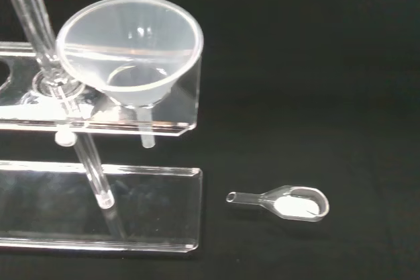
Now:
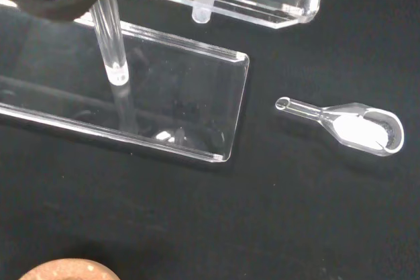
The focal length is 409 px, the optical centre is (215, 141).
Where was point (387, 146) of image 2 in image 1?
[319, 213]
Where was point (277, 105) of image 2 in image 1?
[227, 199]
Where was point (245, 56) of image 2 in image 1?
[198, 169]
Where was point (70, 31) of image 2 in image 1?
[69, 179]
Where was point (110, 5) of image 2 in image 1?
[91, 149]
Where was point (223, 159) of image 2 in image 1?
[193, 247]
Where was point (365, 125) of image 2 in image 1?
[298, 201]
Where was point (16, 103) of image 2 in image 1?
[33, 237]
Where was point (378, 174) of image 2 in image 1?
[317, 236]
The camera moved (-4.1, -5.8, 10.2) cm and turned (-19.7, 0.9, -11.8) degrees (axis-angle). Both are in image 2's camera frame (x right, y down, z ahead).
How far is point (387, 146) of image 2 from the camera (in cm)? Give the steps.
Match in image 1: (319, 213)
Lens distortion: small
Without the rotation = (319, 213) rotated by (19.7, -0.9, 11.8) degrees = (309, 91)
Parallax in x = 309 − 387 = -78 px
Pixels from centre = 309 − 215 = 94 px
Depth = (focal length × move right − pixels from centre × move ahead) / parallax = (409 × (-4.1) − 94 × 10.2) / (-78) = (-1676.9 − 958.8) / (-78) = -2635.7 / (-78) = 33.8 cm
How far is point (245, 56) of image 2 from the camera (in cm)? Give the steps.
Match in image 1: (198, 169)
Lens distortion: small
Without the rotation = (198, 169) rotated by (19.7, -0.9, 11.8) degrees = (200, 21)
Parallax in x = 200 − 245 = -45 px
Pixels from centre = 200 − 215 = -15 px
Depth = (focal length × move right − pixels from centre × move ahead) / parallax = (409 × (-4.1) − (-15) × 10.2) / (-45) = (-1676.9 − (-153)) / (-45) = -1523.9 / (-45) = 33.9 cm
